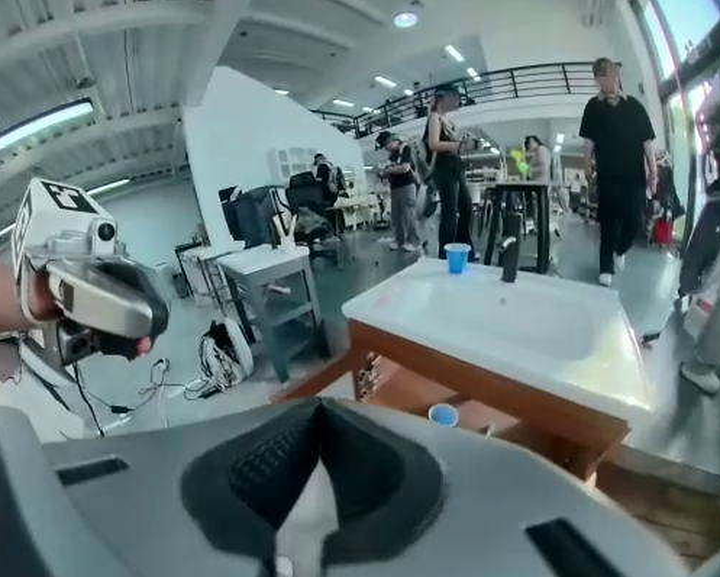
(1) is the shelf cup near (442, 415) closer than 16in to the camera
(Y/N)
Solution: N.
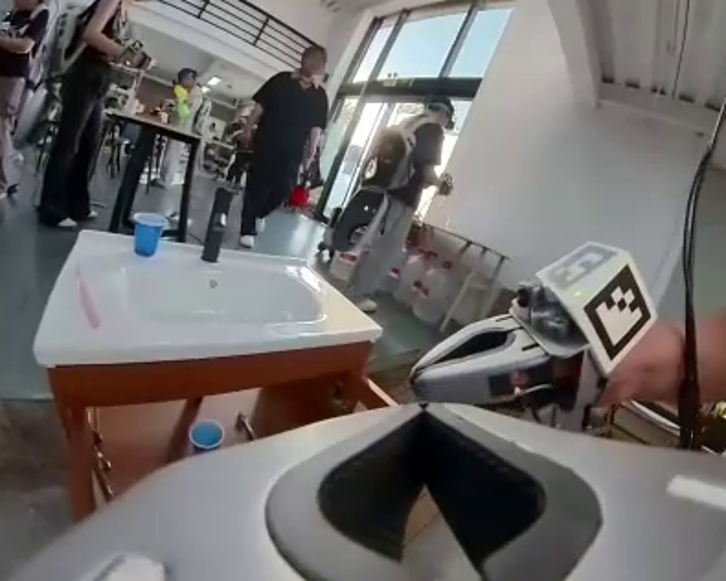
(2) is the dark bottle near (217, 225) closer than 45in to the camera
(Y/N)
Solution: Y.
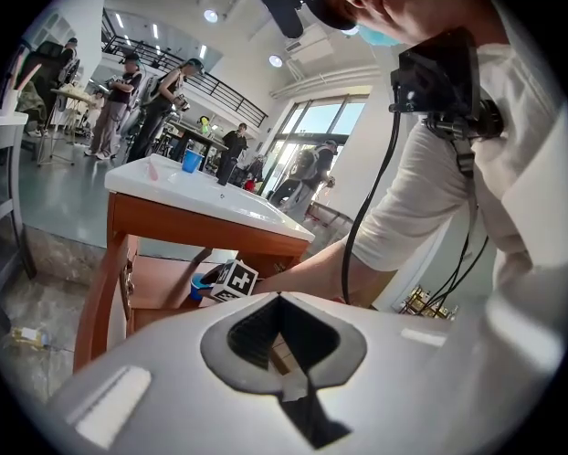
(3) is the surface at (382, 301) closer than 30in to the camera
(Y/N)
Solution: N.
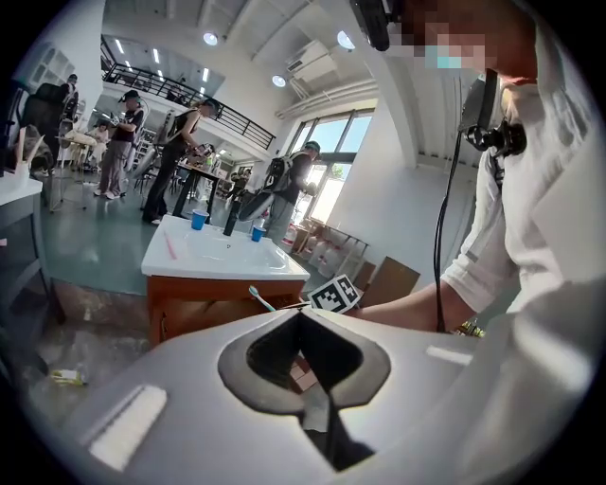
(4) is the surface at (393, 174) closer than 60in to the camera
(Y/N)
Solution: N.
